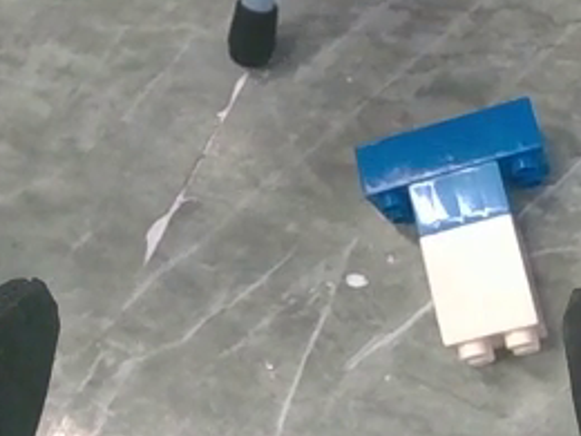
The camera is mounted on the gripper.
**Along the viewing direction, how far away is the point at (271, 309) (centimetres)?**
37.6 cm

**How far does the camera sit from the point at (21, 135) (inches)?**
17.2 in

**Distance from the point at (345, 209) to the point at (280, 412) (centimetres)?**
8.0 cm

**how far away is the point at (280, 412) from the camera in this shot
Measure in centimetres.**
36.4 cm

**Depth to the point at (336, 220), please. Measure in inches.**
14.8 in

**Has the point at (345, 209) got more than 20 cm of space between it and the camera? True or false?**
true

